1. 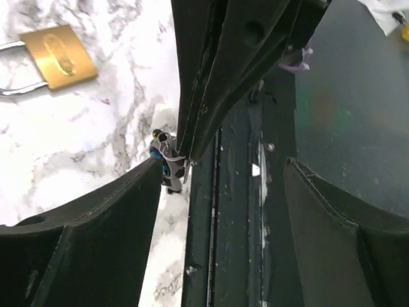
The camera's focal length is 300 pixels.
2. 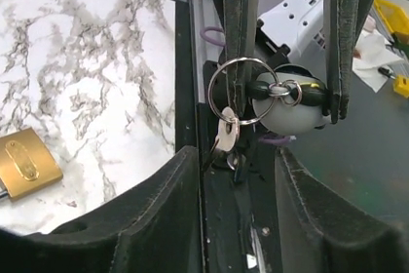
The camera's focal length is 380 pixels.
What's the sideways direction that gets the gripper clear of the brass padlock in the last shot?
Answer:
right
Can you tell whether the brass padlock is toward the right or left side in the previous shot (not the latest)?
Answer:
left
